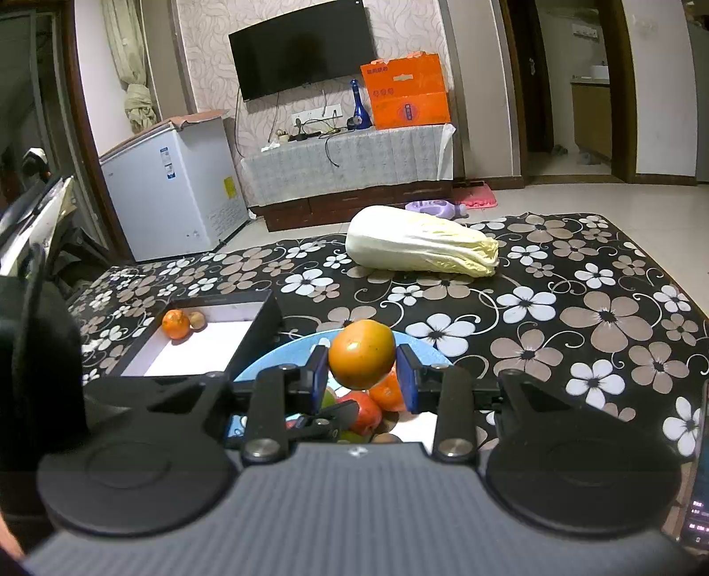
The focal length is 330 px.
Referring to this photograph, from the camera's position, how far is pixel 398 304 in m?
0.389

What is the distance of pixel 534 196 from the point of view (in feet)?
6.076

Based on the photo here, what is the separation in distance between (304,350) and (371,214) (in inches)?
8.28

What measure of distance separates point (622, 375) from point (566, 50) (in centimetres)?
358.3

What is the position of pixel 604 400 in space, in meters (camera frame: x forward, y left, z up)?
(0.203, -0.205, -0.107)

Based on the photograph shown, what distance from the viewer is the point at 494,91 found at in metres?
1.715

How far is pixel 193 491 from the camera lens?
4.0 cm

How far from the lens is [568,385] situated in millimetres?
230

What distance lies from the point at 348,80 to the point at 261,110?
2.117 feet

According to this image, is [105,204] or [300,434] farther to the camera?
[105,204]

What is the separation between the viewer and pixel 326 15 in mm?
1604

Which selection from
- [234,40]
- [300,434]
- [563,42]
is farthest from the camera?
[563,42]

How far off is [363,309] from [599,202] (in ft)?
6.588

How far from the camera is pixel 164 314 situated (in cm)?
39.7

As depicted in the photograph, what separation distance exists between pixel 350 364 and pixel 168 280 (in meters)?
0.597

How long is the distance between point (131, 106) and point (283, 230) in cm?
166.2

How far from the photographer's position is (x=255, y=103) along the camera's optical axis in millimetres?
1996

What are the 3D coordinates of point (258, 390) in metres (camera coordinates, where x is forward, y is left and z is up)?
(0.081, 0.027, -0.031)

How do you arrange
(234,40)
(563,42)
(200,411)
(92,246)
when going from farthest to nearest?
(563,42) → (234,40) → (92,246) → (200,411)

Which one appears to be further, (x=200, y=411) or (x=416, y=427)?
(x=416, y=427)

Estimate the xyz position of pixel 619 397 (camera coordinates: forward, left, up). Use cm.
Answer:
(19.9, -22.0, -10.6)

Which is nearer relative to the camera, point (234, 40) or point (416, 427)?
point (416, 427)

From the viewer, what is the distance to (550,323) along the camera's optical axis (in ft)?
0.987
